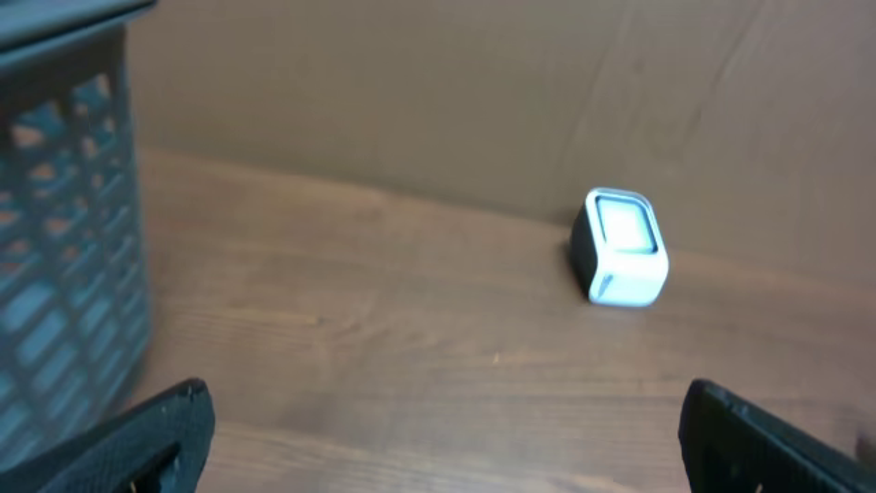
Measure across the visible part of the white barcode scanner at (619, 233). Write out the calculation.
Real size ~ 14.3 cm
Endpoints: (619, 191), (619, 304)
Size in pixels = 304 - 191 = 113 px
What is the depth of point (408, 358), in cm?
40.8
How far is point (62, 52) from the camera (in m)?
0.165
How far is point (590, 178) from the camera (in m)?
0.618
